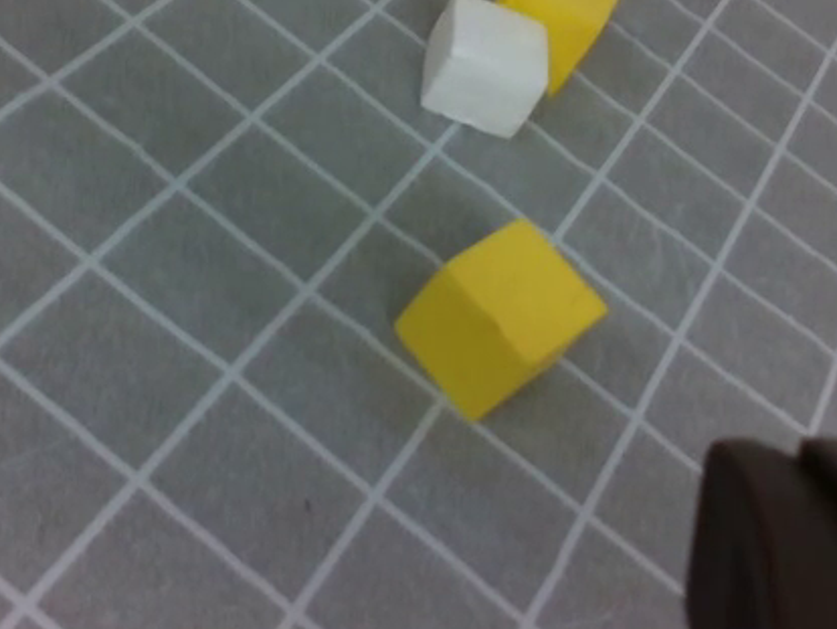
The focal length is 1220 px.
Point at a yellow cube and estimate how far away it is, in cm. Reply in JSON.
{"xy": [496, 316], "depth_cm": 31.9}
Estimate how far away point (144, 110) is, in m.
0.36
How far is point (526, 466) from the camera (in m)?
0.34
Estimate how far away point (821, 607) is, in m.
0.09
